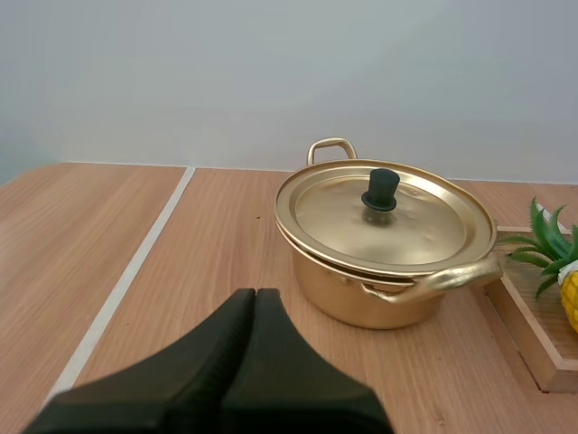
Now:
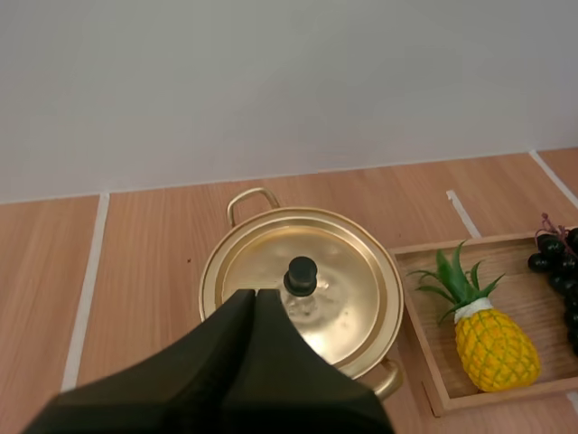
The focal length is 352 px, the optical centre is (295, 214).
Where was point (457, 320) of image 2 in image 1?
[562, 279]
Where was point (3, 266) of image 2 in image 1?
[93, 200]
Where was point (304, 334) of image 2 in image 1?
[383, 237]
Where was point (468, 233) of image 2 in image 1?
hidden
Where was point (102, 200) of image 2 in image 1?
[188, 171]
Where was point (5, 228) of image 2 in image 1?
[103, 178]
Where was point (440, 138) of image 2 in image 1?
[521, 154]
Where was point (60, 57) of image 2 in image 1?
[197, 23]
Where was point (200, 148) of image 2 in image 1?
[286, 130]
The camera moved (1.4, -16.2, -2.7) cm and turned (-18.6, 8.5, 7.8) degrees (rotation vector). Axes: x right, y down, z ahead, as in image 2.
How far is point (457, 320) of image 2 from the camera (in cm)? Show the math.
Match in image 1: (562, 279)
Lens distortion: small
With the camera's turn undone = (562, 279) rotated by (18.6, -8.5, -7.8) degrees = (488, 133)
Parallax in y = 133 - 320 = -187 px
Pixels from centre = 133 - 214 = -81 px
Depth = (focal length × move down - pixels from centre × move ahead) / parallax = (352 × (-16.2) - (-81) × (-2.7)) / (-187) = (-5702.4 - 218.7) / (-187) = -5921.1 / (-187) = 31.7 cm
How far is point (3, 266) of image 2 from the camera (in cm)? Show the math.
Match in image 1: (93, 200)
Lens distortion: small
With the camera's turn undone = (93, 200) rotated by (18.6, -8.5, -7.8) degrees = (-7, 109)
Parallax in y = 109 - 266 = -157 px
Pixels from centre = 109 - 214 = -105 px
Depth = (focal length × move down - pixels from centre × move ahead) / parallax = (352 × (-16.2) - (-105) × (-2.7)) / (-157) = (-5702.4 - 283.5) / (-157) = -5985.9 / (-157) = 38.1 cm
